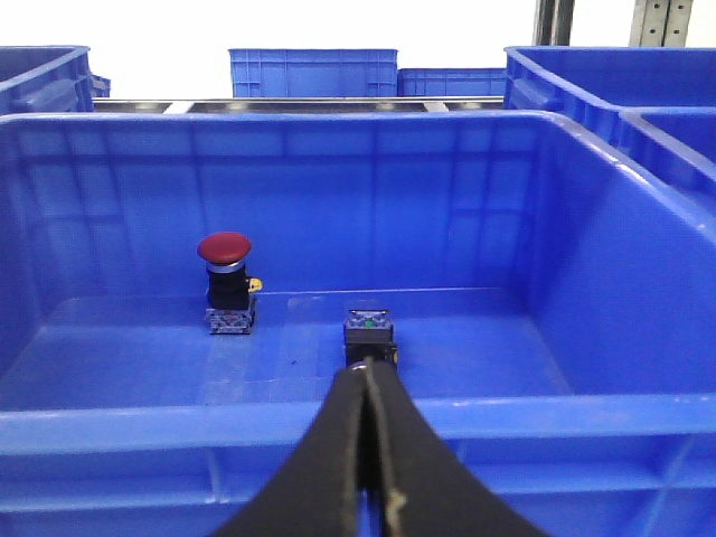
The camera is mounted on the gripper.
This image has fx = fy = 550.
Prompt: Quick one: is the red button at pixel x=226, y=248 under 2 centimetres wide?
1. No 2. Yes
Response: 1

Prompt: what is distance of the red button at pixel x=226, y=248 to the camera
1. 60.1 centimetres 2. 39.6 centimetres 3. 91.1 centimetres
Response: 2

